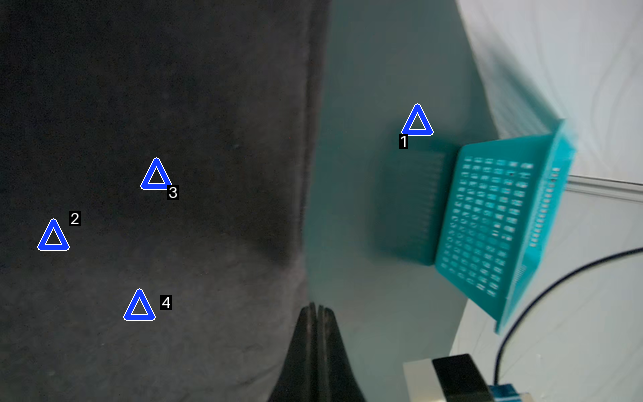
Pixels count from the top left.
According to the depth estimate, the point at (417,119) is 24.1 centimeters from the camera.
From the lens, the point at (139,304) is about 10.0 centimeters away.
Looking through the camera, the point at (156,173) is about 9.3 centimeters away.
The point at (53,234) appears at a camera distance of 8.1 centimeters.
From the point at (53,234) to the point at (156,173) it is 3.8 centimeters.
